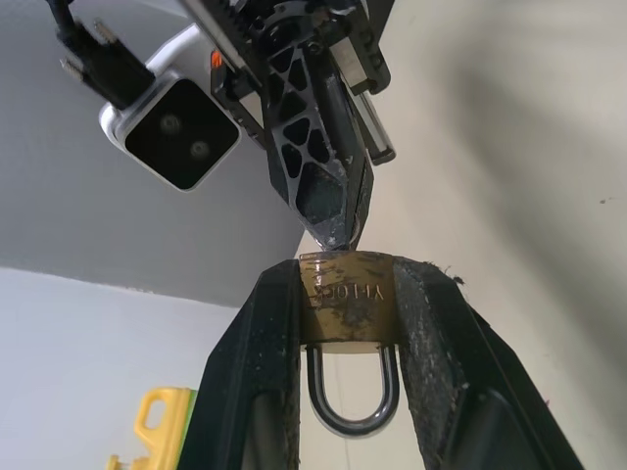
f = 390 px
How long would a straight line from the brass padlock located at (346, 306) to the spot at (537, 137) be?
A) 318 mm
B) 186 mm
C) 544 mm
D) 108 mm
B) 186 mm
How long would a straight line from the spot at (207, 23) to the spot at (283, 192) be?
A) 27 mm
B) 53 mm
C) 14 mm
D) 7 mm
B) 53 mm
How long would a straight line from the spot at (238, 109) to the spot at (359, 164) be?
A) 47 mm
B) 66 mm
B) 66 mm
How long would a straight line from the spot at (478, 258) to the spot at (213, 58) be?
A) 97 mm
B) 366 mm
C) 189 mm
C) 189 mm
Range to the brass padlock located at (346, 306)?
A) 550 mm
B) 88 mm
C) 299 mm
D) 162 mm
B) 88 mm
